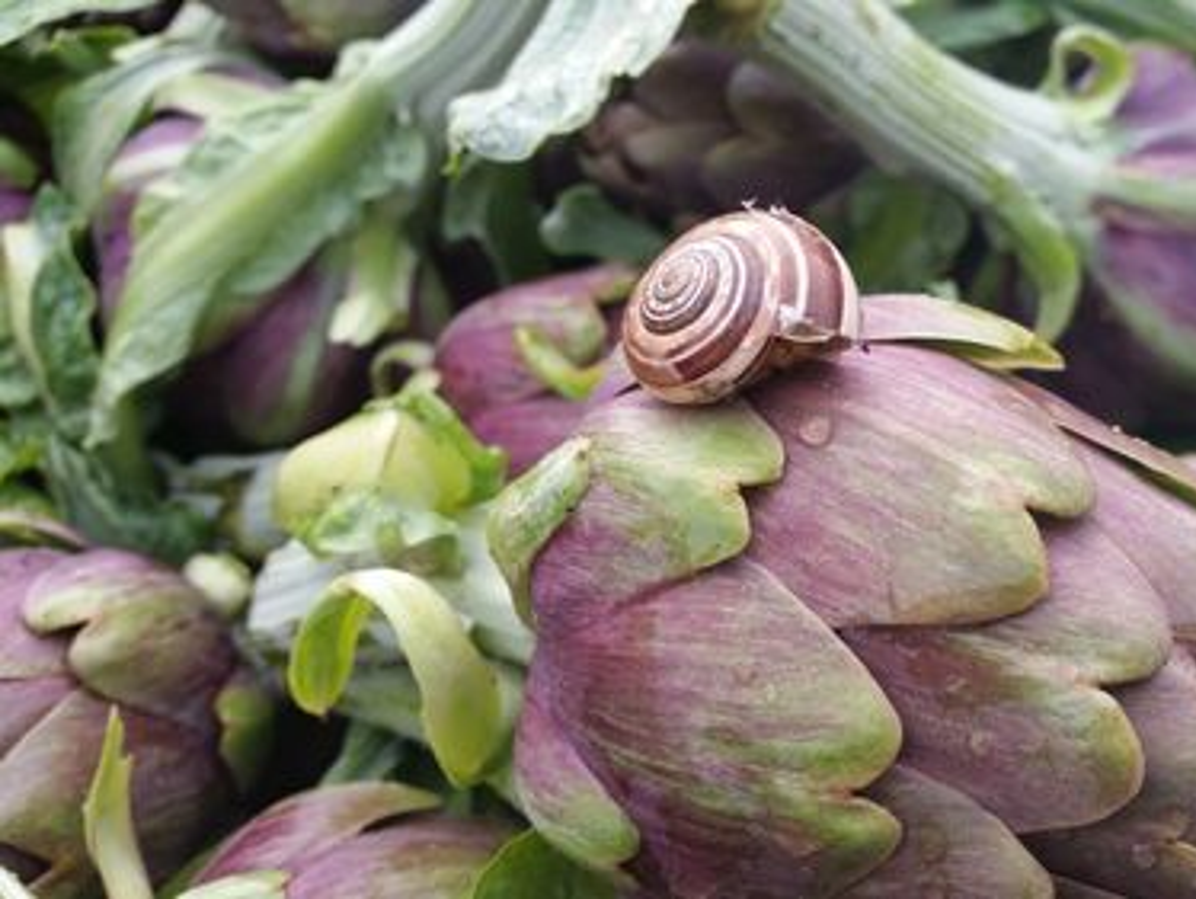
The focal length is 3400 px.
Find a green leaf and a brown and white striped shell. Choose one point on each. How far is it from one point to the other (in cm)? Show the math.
Green leaf: pixel (247, 222), depth ≈ 46.8 cm
Brown and white striped shell: pixel (737, 305), depth ≈ 36.2 cm
Offset across the image ≈ 7.1 cm
Depth offset = 46.8 − 36.2 = 10.6 cm
Total distance = √(offset across the image² + depth offset²) = √(7.1² + 10.6²) = 12.8 cm
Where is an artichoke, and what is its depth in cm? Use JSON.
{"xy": [887, 615], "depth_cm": 35.5}
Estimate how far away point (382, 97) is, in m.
0.468
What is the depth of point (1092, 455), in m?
0.375
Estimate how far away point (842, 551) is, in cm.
35.7
